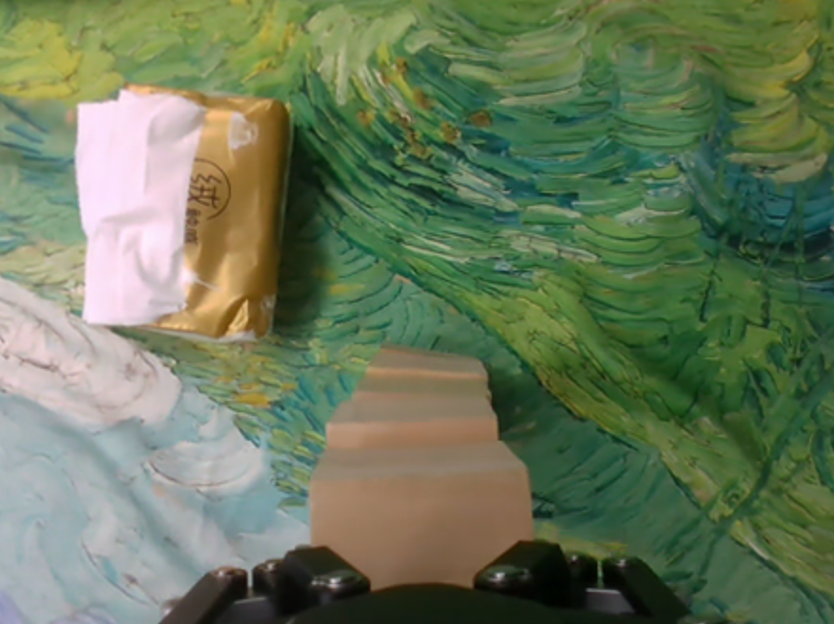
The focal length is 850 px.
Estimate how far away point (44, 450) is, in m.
0.528
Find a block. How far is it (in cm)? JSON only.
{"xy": [379, 420], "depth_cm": 29.9}
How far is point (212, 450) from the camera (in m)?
0.529
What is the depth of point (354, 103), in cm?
52.5
